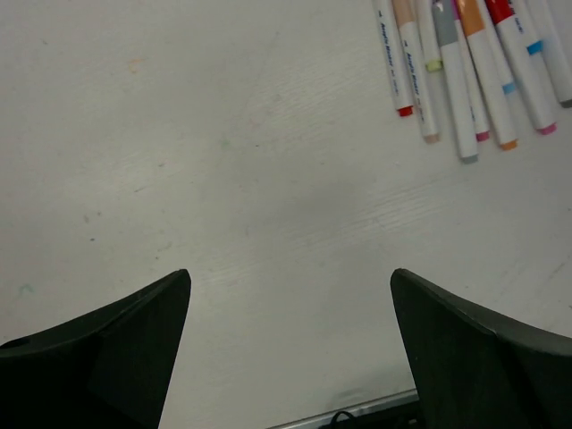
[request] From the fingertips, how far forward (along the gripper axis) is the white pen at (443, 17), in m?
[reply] 0.202 metres.
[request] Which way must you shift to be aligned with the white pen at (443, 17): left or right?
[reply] Right.
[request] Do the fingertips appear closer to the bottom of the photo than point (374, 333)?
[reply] No.
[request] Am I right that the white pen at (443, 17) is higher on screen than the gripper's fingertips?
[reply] Yes.
